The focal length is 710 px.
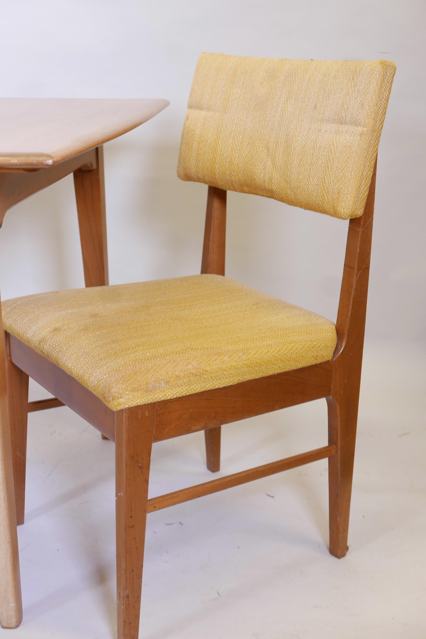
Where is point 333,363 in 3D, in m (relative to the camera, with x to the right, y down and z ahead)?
(0.19, 0.07, 1.13)

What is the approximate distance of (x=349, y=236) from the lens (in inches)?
43.8

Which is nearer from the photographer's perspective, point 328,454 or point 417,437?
point 328,454

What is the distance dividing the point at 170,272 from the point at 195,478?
791mm

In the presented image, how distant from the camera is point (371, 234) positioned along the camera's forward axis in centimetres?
111

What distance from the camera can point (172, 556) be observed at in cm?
128

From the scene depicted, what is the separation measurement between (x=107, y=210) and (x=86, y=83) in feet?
1.16

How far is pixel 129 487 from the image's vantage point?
94cm

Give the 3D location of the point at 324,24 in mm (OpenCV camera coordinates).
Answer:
(309, -818, 1971)

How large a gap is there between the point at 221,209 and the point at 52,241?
0.87m

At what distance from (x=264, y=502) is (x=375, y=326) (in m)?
0.94

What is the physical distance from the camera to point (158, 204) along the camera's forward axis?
82.3 inches

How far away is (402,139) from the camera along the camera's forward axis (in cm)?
208

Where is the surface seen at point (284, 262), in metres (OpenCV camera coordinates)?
(0.22, -0.18, 2.20)

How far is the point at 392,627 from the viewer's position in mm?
1114

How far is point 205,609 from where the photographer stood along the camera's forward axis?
1.15 m

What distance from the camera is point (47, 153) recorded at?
0.73 metres

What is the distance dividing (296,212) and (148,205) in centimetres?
44

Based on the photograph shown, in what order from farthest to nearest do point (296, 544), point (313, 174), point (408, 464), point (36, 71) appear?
point (36, 71)
point (408, 464)
point (296, 544)
point (313, 174)

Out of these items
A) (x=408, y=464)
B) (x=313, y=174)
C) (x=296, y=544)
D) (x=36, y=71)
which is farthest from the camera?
(x=36, y=71)

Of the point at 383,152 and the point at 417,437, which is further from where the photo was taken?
the point at 383,152

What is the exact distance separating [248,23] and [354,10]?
0.30 meters

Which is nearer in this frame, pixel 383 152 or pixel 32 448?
pixel 32 448
